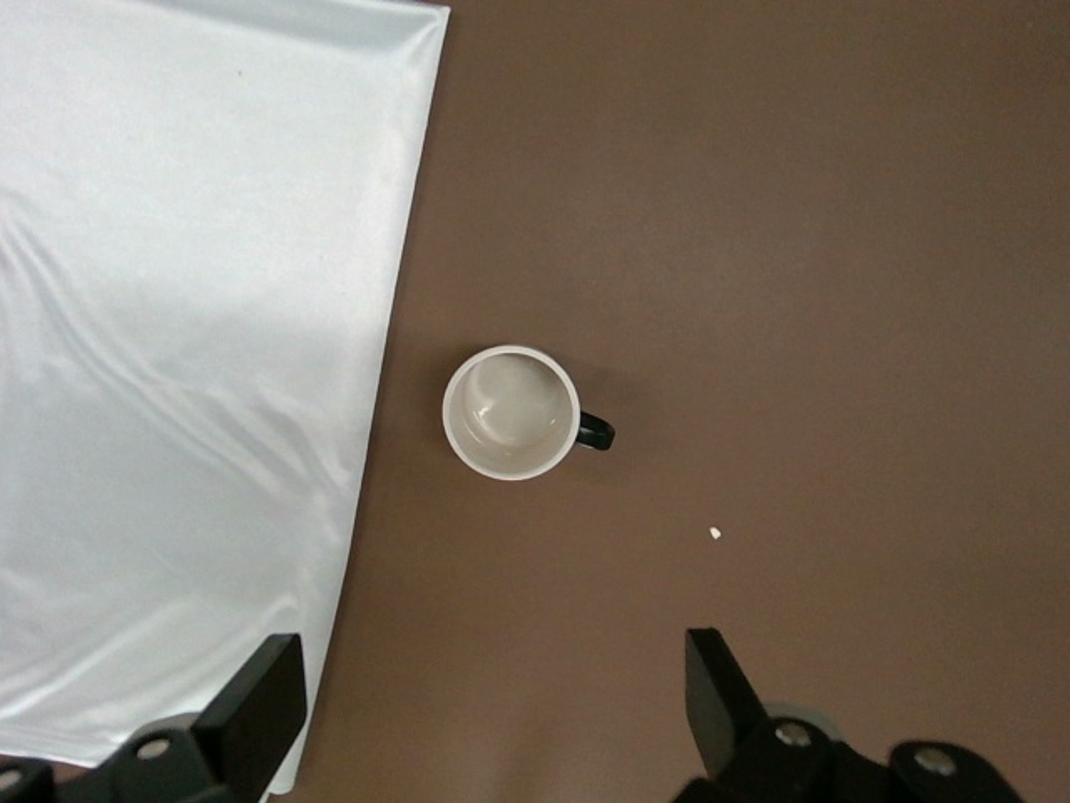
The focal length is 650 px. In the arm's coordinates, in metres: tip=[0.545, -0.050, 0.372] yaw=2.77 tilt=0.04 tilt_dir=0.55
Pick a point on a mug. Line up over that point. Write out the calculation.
Mug: pixel (514, 419)
Going straight down, the gripper lands at: (532, 409)
Offset right in the image: about -0.015 m
Offset up in the image: about -0.007 m
Image right, in the arm's axes = (cos(yaw), sin(yaw)) = (cos(2.77), sin(2.77)) = (-0.932, 0.363)
Image up, in the arm's axes = (-sin(yaw), cos(yaw)) = (-0.363, -0.932)
Move = offset right * image right + offset up * image up = -0.015 * (-0.932, 0.363) + (-0.007) * (-0.363, -0.932) = (0.017, 0.001) m
Target = tip + move = (0.545, -0.050) + (0.017, 0.001) = (0.562, -0.049) m
Distance to move = sqrt(0.017^2 + 0.001^2) = 0.017 m
Already lined up (within 0.02 m)? 0.017 < 0.02, so yes
